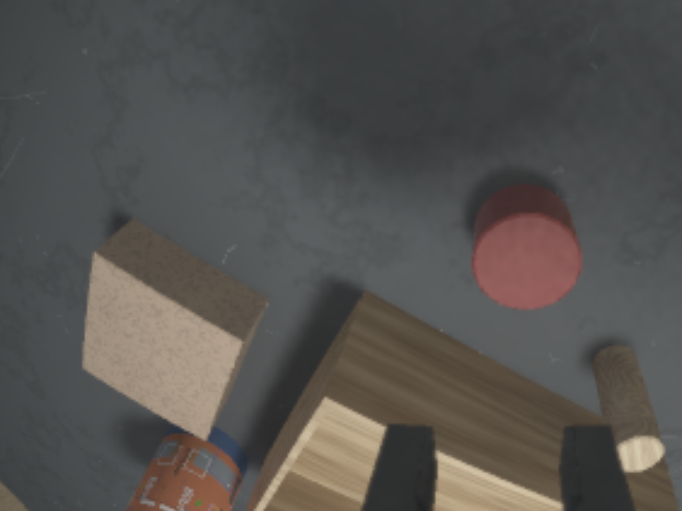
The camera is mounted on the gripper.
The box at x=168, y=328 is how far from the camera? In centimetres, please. I'd say 27.5 cm.
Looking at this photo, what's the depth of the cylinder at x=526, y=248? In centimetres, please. Maybe 20.6 cm.
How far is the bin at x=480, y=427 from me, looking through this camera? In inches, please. Maybe 9.2 in.
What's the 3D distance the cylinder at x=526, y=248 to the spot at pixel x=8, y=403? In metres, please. About 0.514 m, straight-line.
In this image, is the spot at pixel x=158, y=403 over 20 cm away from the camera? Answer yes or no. yes
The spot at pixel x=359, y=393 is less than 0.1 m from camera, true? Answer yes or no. no
